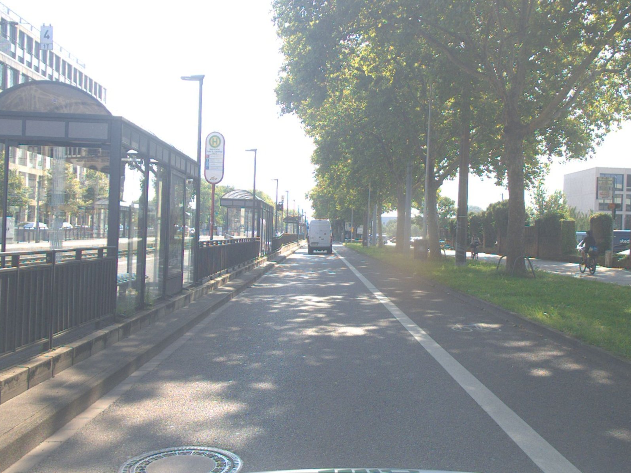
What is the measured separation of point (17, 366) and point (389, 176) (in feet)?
174

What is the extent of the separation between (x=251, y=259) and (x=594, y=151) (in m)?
21.2

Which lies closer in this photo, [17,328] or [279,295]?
[17,328]

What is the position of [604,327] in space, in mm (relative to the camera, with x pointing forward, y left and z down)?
(9514, -4370, 1315)

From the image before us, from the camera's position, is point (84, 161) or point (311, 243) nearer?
point (84, 161)

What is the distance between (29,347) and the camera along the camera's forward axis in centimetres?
568

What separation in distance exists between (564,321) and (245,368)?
5424 millimetres

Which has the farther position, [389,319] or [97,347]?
[389,319]

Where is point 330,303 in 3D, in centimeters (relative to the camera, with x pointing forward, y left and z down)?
(1373, -32, 138)

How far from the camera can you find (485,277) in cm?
1966

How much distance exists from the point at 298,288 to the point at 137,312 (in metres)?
8.43

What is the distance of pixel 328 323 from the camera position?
424 inches

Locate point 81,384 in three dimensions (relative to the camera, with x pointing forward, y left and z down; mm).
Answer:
(5870, 2127, 1282)

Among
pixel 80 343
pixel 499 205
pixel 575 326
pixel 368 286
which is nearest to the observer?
pixel 80 343

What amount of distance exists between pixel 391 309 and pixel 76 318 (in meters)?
7.03

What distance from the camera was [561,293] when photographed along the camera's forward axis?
14.7m

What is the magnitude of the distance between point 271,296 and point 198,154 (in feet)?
11.8

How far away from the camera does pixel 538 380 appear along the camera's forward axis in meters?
6.67

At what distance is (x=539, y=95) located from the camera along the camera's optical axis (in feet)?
84.9

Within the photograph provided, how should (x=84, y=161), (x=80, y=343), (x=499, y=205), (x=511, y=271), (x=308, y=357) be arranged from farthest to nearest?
(x=499, y=205) > (x=511, y=271) > (x=84, y=161) > (x=308, y=357) > (x=80, y=343)

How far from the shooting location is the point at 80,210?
74213 mm

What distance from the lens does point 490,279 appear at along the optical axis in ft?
61.1

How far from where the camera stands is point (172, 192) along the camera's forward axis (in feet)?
36.8
